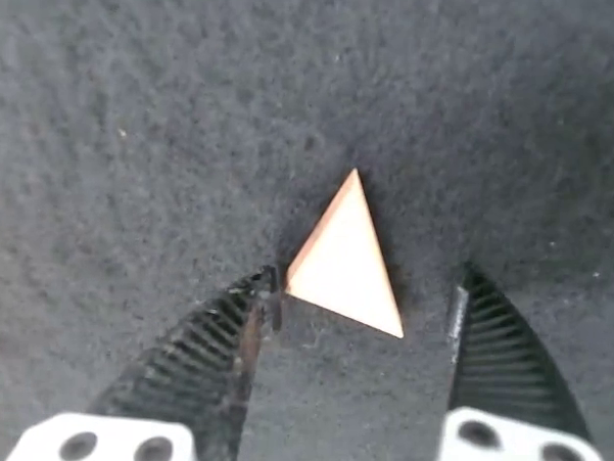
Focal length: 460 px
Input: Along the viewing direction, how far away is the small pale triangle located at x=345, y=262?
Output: 0.110 meters
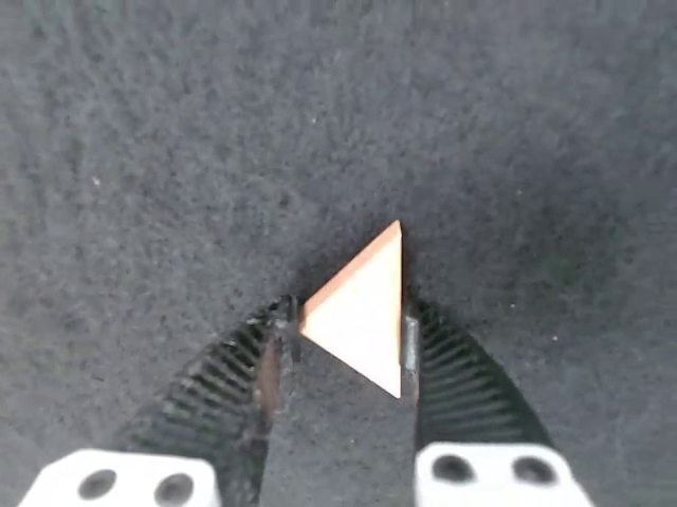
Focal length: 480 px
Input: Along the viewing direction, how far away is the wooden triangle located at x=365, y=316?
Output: 0.112 meters
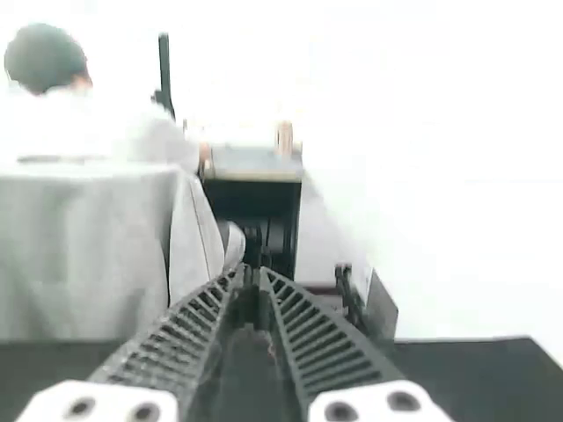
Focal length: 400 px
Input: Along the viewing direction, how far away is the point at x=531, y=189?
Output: 0.590 meters
